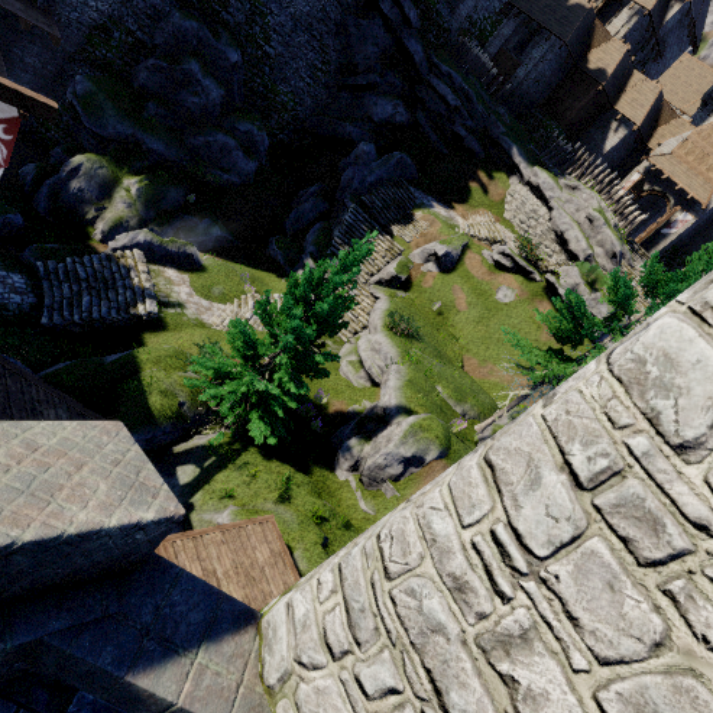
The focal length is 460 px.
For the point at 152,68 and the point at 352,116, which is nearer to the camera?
the point at 152,68

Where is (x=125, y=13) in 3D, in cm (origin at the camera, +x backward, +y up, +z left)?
(-2538, 1758, 1199)

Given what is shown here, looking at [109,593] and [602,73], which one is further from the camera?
[602,73]

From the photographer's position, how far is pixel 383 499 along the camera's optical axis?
14.7m

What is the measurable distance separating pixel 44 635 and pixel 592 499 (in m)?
3.69

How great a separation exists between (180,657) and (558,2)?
4852cm

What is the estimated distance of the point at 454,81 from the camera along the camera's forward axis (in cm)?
3351

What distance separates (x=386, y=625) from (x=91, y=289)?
66.5 ft

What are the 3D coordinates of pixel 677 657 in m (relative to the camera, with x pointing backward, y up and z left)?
(-2.03, -1.38, -1.47)

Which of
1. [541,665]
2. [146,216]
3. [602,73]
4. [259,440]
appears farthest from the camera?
[602,73]

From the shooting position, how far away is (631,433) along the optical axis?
7.52 feet

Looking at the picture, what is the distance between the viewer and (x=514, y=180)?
35129 millimetres

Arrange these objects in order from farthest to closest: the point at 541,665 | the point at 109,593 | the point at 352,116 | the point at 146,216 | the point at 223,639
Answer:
the point at 352,116
the point at 146,216
the point at 223,639
the point at 109,593
the point at 541,665

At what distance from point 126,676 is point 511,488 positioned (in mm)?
3084

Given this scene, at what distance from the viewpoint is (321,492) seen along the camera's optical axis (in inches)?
587

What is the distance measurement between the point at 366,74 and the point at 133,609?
3599 cm

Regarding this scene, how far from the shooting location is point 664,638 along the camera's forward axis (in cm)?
207

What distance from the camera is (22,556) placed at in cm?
262

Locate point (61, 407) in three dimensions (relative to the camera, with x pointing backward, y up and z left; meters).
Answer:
(-12.14, -1.39, 7.85)

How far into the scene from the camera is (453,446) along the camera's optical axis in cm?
1574

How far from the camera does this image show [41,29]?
79.9 ft

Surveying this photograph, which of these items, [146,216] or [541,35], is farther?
[541,35]

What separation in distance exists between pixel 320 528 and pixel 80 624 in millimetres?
10577
